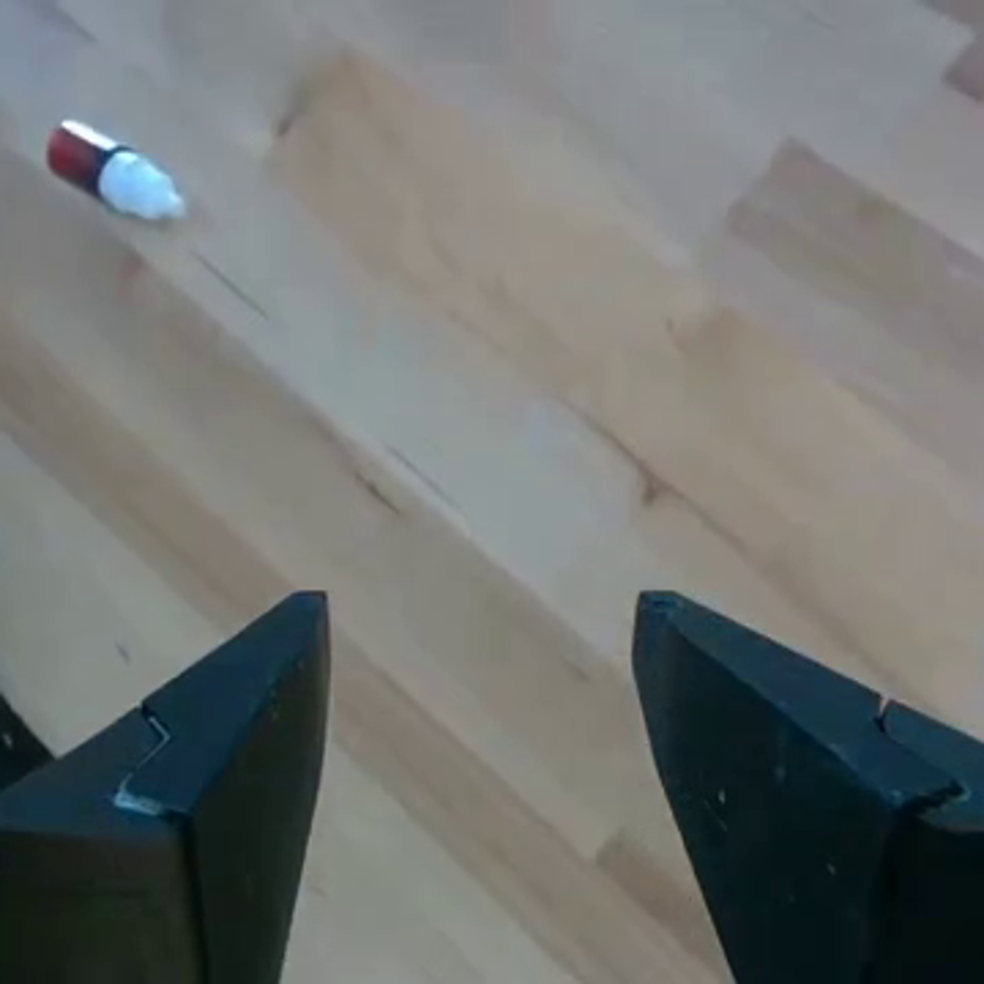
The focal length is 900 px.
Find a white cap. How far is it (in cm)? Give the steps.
Location: (138, 189)
Edge pixels: (103, 169), (183, 210)
Size in the image = √((183 - 103)² + (210 - 169)²) = 90 px
Real size ≈ 2.6 cm
Depth = focal length × real size / size in the image = 900 × 2.6 / 90 = 26.0 cm
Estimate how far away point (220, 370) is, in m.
0.274
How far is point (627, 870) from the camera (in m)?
0.231
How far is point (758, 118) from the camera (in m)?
0.232
